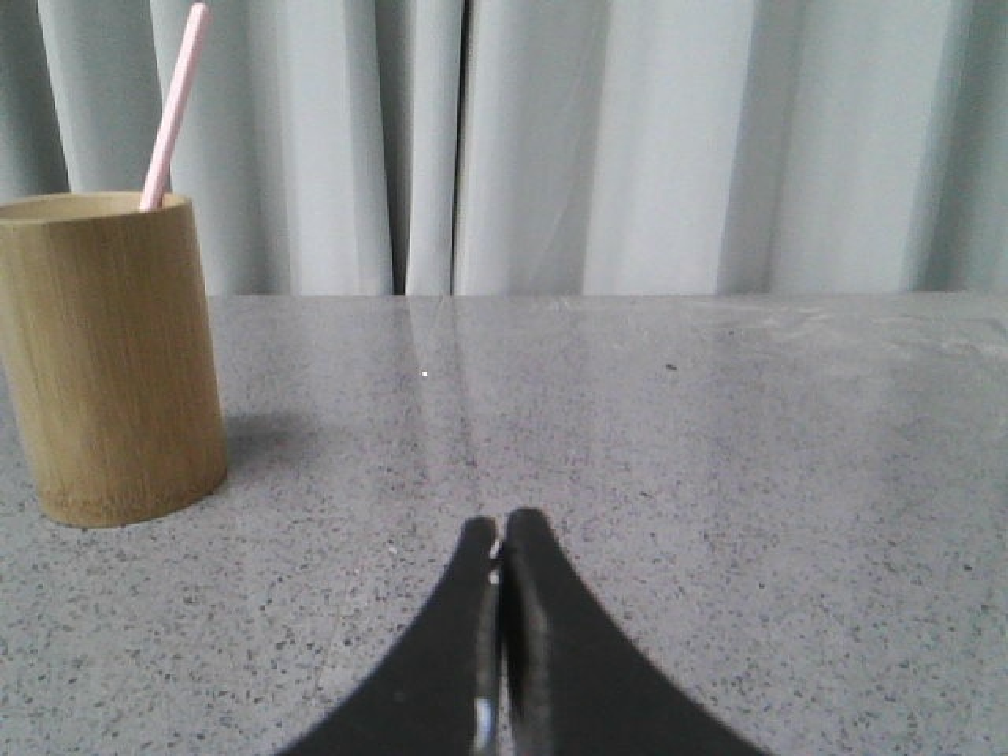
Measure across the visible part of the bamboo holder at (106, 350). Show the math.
Physical size ≈ 14.9 cm
Edge pixels: (85, 194), (129, 521)
Size in pixels = sqrt((129 - 85)^2 + (521 - 194)^2) = 330 px
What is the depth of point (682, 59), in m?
0.644
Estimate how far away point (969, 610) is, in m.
0.274
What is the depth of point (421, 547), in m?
0.313
